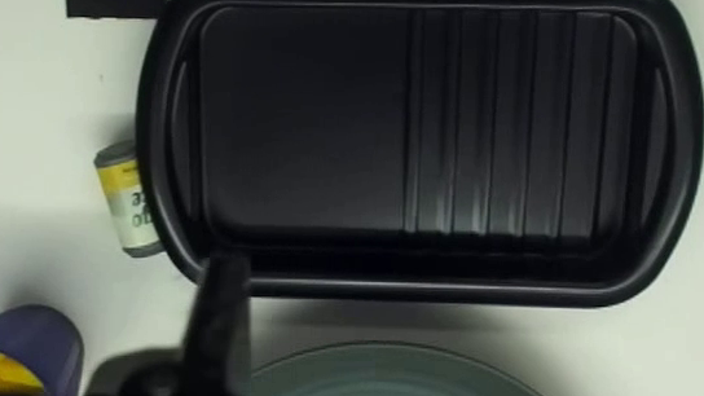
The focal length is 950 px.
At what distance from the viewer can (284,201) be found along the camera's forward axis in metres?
0.472

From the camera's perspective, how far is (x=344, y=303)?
488mm

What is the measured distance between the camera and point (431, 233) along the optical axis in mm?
474

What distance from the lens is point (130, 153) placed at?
448 mm

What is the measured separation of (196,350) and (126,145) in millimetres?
346

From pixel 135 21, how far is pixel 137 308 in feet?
0.489

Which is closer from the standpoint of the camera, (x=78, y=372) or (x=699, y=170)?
(x=699, y=170)

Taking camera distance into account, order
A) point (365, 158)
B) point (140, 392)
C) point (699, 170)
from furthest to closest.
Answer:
1. point (365, 158)
2. point (699, 170)
3. point (140, 392)

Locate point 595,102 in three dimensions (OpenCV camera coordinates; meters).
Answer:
(0.115, -0.045, 0.453)

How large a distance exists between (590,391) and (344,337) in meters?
0.129

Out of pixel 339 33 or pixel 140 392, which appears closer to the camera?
pixel 140 392

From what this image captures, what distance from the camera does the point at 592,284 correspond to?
0.453 m

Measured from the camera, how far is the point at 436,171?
0.465 metres

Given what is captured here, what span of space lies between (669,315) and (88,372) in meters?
0.302

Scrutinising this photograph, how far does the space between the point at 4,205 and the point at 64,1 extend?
0.110 meters

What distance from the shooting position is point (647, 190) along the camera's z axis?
44.8 centimetres

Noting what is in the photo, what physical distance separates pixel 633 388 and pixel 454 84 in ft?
0.604

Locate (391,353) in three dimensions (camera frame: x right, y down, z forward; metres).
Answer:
(0.019, 0.076, 0.468)

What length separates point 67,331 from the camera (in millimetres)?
480

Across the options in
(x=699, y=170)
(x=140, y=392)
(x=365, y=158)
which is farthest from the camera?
(x=365, y=158)

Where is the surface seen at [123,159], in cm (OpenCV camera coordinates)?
(-10.9, -1.8, 44.6)

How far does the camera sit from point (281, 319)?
49.3cm
